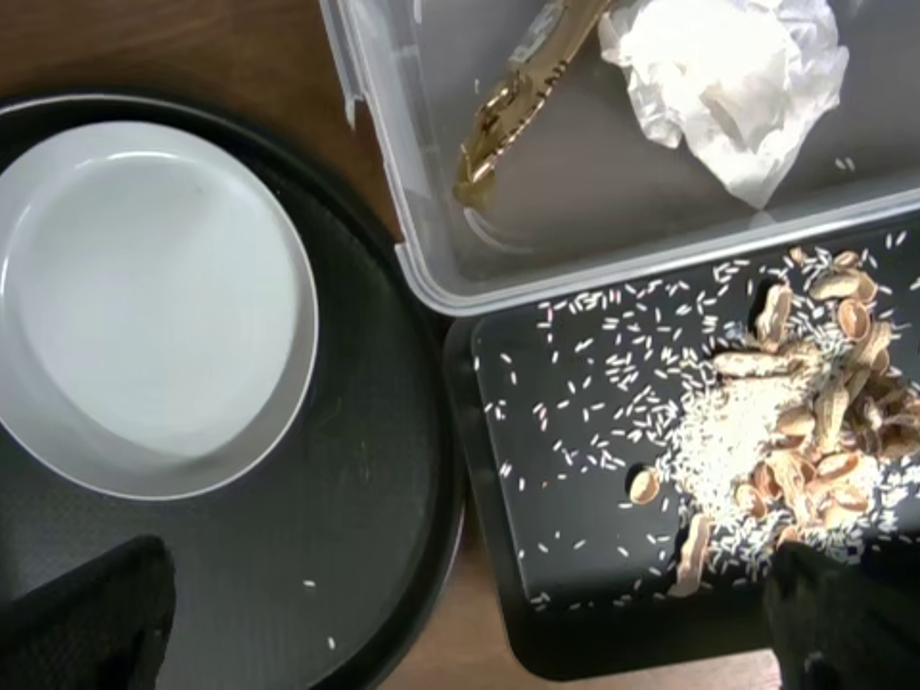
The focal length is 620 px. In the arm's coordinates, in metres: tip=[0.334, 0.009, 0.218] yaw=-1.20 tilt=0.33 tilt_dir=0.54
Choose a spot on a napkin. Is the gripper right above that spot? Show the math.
Napkin: at (723, 77)
Spot straight below the gripper: (494, 368)
Error right in the picture ≈ 0.096 m
Error up in the picture ≈ 0.129 m
Picture right, in the arm's axes = (cos(yaw), sin(yaw)) = (cos(-1.20), sin(-1.20)) = (0.362, -0.932)
Picture up, in the arm's axes = (-sin(yaw), cos(yaw)) = (0.932, 0.362)
Move = error right × picture right + error up × picture up = 0.096 × (0.362, -0.932) + 0.129 × (0.932, 0.362) = (0.155, -0.043) m
New position = tip + move = (0.334, 0.009) + (0.155, -0.043) = (0.489, -0.034) m
Distance to move = √(0.155² + (-0.043)²) = 0.161 m
Lined up (within 0.02 m)? 0.161 ≥ 0.02, so no
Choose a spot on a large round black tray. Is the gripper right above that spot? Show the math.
Large round black tray: at (395, 518)
Spot straight below the gripper: (494, 368)
Error right in the picture ≈ -0.051 m
Error up in the picture ≈ -0.081 m
Picture right, in the arm's axes = (cos(yaw), sin(yaw)) = (cos(-1.20), sin(-1.20)) = (0.362, -0.932)
Picture up, in the arm's axes = (-sin(yaw), cos(yaw)) = (0.932, 0.362)
Move = error right × picture right + error up × picture up = -0.051 × (0.362, -0.932) + (-0.081) × (0.932, 0.362) = (-0.094, 0.018) m
New position = tip + move = (0.334, 0.009) + (-0.094, 0.018) = (0.240, 0.027) m
Distance to move = √((-0.094)² + 0.018²) = 0.096 m
Lined up (within 0.02 m)? 0.096 ≥ 0.02, so no
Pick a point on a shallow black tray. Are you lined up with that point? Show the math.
Shallow black tray: at (627, 614)
Spot straight below the gripper: (494, 368)
Error right in the picture ≈ 0.071 m
Error up in the picture ≈ -0.131 m
Picture right, in the arm's axes = (cos(yaw), sin(yaw)) = (cos(-1.20), sin(-1.20)) = (0.362, -0.932)
Picture up, in the arm's axes = (-sin(yaw), cos(yaw)) = (0.932, 0.362)
Move = error right × picture right + error up × picture up = 0.071 × (0.362, -0.932) + (-0.131) × (0.932, 0.362) = (-0.096, -0.114) m
New position = tip + move = (0.334, 0.009) + (-0.096, -0.114) = (0.238, -0.105) m
Distance to move = √((-0.096)² + (-0.114)²) = 0.149 m
Lined up (within 0.02 m)? 0.149 ≥ 0.02, so no
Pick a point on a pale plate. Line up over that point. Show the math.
Pale plate: at (146, 305)
Spot straight below the gripper: (494, 368)
Error right in the picture ≈ -0.181 m
Error up in the picture ≈ 0.032 m
Picture right, in the arm's axes = (cos(yaw), sin(yaw)) = (cos(-1.20), sin(-1.20)) = (0.362, -0.932)
Picture up, in the arm's axes = (-sin(yaw), cos(yaw)) = (0.932, 0.362)
Move = error right × picture right + error up × picture up = -0.181 × (0.362, -0.932) + 0.032 × (0.932, 0.362) = (-0.036, 0.180) m
New position = tip + move = (0.334, 0.009) + (-0.036, 0.180) = (0.298, 0.189) m
Distance to move = √((-0.036)² + 0.180²) = 0.184 m
Already lined up (within 0.02 m)? 0.184 ≥ 0.02, so no
